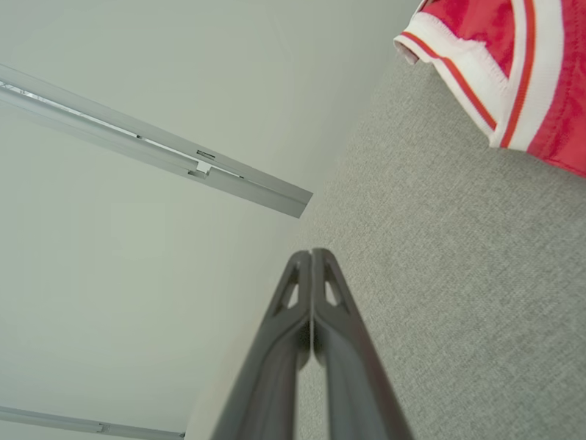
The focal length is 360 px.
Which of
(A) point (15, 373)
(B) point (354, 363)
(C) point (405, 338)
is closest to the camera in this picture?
(B) point (354, 363)

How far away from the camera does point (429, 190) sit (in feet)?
0.765

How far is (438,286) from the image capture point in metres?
0.198

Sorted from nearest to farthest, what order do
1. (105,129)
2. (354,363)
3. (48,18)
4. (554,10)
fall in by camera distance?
(354,363) < (554,10) < (48,18) < (105,129)

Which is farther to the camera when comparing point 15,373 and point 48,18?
point 15,373

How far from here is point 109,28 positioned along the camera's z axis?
0.603m

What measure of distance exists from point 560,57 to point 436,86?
137mm

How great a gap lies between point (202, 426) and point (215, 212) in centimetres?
42.8

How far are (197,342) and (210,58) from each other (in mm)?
760

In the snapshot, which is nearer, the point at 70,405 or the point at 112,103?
the point at 112,103

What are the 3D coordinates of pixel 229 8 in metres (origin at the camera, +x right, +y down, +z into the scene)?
(-0.103, -0.346, 0.599)

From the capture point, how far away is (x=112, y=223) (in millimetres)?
804

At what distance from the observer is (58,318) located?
0.942 meters

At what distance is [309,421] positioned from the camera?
10.66 inches

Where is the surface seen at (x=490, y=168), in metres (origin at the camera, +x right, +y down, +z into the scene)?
(0.106, -0.028, 0.192)

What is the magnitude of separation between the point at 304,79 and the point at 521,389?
621 millimetres

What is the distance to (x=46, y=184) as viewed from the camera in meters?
0.741

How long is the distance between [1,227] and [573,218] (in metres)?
0.989

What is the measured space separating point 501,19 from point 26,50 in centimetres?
73.2

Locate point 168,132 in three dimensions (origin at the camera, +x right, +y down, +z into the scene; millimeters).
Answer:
(-239, -168, 706)

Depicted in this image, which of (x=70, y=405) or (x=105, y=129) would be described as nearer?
(x=105, y=129)

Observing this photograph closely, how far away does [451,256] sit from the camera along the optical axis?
197 millimetres

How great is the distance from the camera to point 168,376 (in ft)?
3.643
